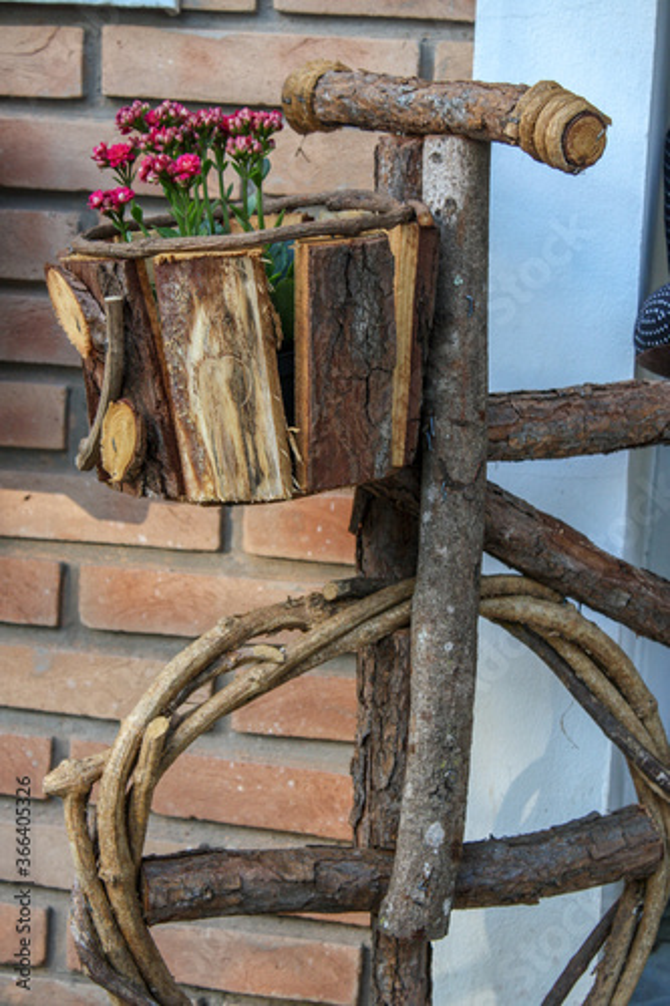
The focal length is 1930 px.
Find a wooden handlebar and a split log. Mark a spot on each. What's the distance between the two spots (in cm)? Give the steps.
Wooden handlebar: pixel (451, 109), depth: about 130.9 cm
Split log: pixel (447, 554), depth: about 136.5 cm
Difference across the image: about 30.3 cm
Depth difference = 136.5 - 130.9 = 5.6 cm
Total distance = sqrt(difference across the image^2 + depth difference^2) = sqrt(30.3^2 + 5.6^2) = 30.8 cm
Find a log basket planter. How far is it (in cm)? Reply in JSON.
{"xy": [228, 345], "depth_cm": 122.6}
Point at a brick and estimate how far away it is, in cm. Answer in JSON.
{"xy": [232, 61], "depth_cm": 163.8}
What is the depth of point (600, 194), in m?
1.600
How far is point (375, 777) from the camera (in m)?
1.465
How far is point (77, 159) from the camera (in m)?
1.674
